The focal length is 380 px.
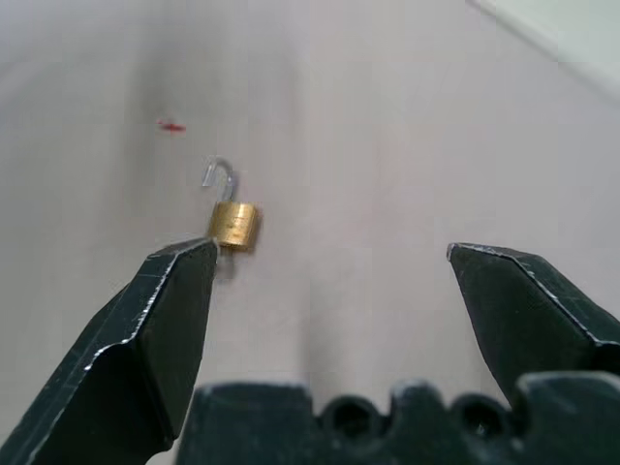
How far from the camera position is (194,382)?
7.8 centimetres

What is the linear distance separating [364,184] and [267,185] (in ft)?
0.169

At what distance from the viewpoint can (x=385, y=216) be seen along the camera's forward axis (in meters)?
0.189

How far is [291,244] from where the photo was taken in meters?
0.189

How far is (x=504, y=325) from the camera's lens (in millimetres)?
78

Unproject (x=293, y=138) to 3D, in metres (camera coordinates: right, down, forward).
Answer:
(-0.007, -0.054, 0.221)

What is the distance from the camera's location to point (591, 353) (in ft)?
0.191

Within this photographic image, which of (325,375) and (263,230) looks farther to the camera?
(263,230)

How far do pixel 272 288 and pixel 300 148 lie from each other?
0.083 metres

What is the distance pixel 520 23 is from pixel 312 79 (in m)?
0.136

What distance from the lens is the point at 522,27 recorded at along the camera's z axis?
9.38 inches

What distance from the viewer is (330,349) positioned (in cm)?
16.2

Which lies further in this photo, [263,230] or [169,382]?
[263,230]

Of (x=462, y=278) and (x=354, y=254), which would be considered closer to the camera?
(x=462, y=278)

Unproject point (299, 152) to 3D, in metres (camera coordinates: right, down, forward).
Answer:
(-0.003, -0.044, 0.215)

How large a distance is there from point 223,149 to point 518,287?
0.184 metres

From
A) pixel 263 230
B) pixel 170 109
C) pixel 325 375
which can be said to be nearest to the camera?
pixel 325 375

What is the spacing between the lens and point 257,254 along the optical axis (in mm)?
189

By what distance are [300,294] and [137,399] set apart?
117mm

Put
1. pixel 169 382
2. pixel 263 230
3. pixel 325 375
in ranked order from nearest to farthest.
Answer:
pixel 169 382
pixel 325 375
pixel 263 230

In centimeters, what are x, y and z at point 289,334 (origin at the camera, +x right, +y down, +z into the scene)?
(-0.7, 4.5, 16.8)

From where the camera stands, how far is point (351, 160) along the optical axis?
0.683ft
